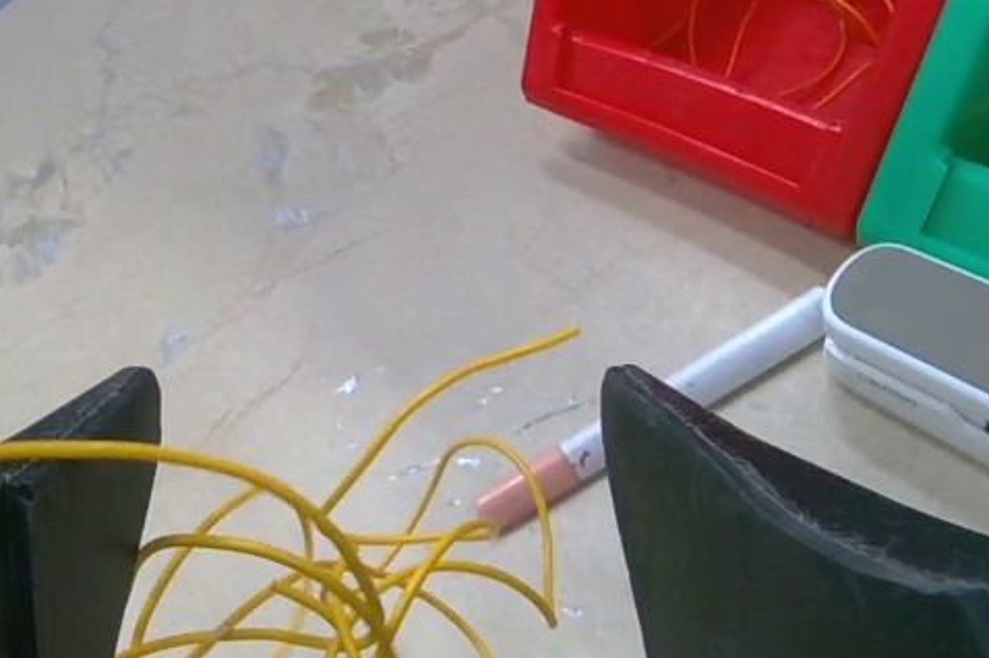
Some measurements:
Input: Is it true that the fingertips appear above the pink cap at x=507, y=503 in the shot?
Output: yes
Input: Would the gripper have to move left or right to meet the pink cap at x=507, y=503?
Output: right
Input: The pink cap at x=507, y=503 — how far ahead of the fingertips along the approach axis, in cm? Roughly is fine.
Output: about 3 cm
